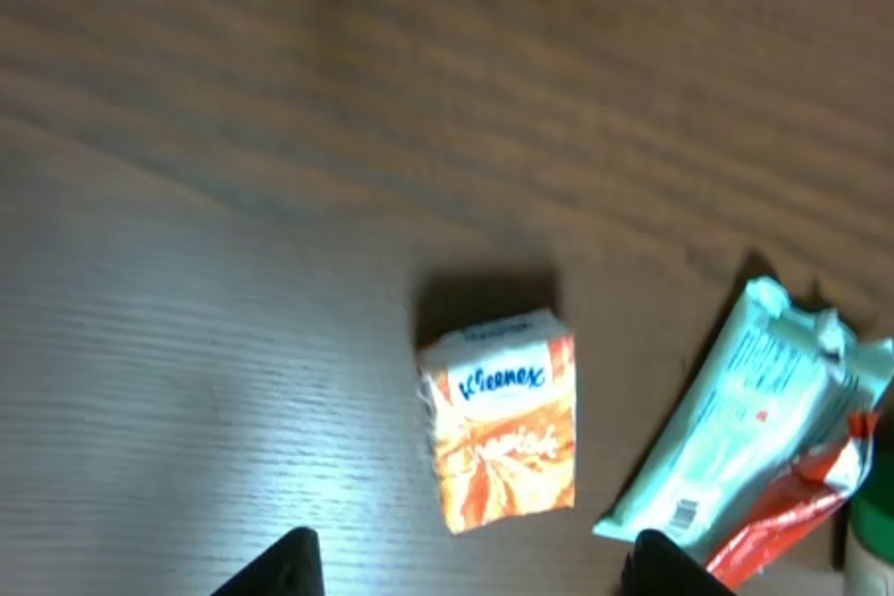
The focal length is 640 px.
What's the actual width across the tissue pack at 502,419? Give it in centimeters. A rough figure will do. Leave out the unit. 5
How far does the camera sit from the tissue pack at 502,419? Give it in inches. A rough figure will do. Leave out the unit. 9
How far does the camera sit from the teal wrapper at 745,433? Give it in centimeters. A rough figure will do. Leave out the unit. 26
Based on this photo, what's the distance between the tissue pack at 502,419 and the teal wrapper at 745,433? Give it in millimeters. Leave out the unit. 111
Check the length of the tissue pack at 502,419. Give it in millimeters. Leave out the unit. 72
